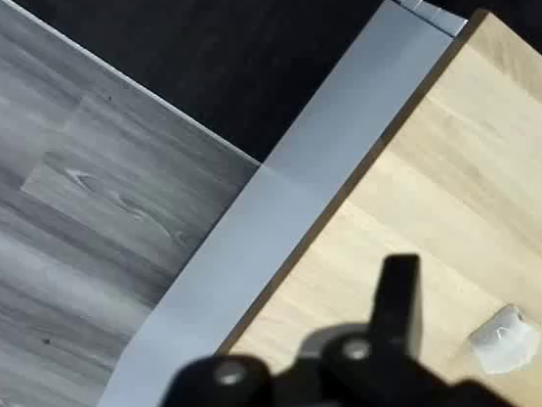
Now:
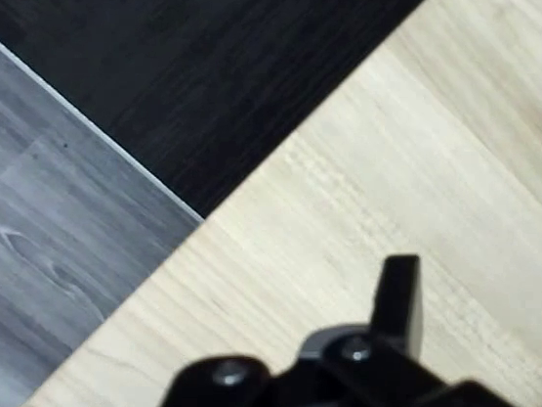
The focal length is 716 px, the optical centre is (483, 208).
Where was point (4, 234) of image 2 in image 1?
[75, 176]
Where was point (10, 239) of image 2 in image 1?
[81, 179]
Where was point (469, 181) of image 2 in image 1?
[439, 210]
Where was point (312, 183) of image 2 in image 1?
[358, 223]
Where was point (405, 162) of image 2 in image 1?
[405, 205]
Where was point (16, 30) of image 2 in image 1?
[48, 6]
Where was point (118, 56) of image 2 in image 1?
[138, 17]
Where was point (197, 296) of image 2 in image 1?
[308, 286]
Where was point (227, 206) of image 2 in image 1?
[316, 241]
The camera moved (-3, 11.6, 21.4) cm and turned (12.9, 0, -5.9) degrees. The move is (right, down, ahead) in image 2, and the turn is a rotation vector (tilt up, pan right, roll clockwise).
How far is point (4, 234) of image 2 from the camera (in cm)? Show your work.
In image 1: (75, 176)
Lens distortion: small
Without the rotation = (75, 176) rotated by (-12.9, 0, 5.9) degrees = (69, 296)
Disparity in x = 69 - 4 = 65 px
Pixels from centre = 69 - 483 = -414 px
Depth = (focal length * move right - pixels from centre * move ahead) / disparity = (716 * (-3) - (-414) * 21.4) / 65 = (-2148 - (-8859.6)) / 65 = 6711.6 / 65 = 103.3 cm
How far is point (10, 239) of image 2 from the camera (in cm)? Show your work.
In image 1: (81, 179)
Lens distortion: small
Without the rotation = (81, 179) rotated by (-12.9, 0, 5.9) degrees = (74, 299)
Disparity in x = 74 - 10 = 64 px
Pixels from centre = 74 - 483 = -409 px
Depth = (focal length * move right - pixels from centre * move ahead) / disparity = (716 * (-3) - (-409) * 21.4) / 64 = (-2148 - (-8752.6)) / 64 = 6604.6 / 64 = 103.2 cm
